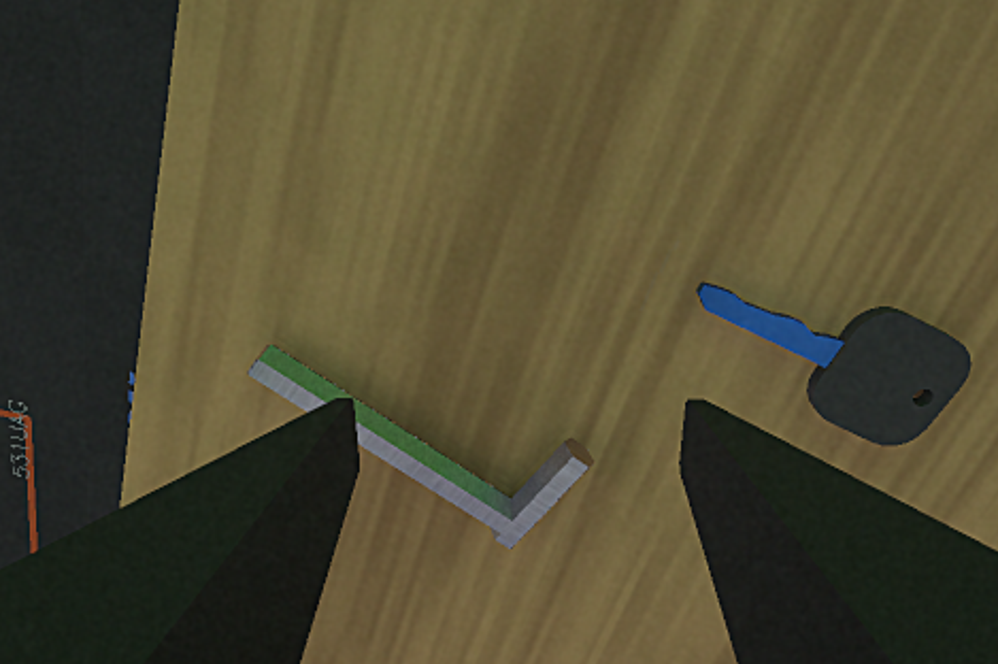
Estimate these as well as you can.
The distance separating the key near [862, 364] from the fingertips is 7.3 centimetres.
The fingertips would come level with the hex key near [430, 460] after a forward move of 2.3 centimetres.
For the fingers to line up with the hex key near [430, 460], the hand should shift 1.9 centimetres left.
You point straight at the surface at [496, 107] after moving 0.4 centimetres left and 5.1 centimetres up.
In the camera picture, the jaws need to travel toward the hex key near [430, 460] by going down.
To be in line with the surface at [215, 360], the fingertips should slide 6.5 centimetres left.
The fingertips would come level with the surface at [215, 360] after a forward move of 3.0 centimetres.
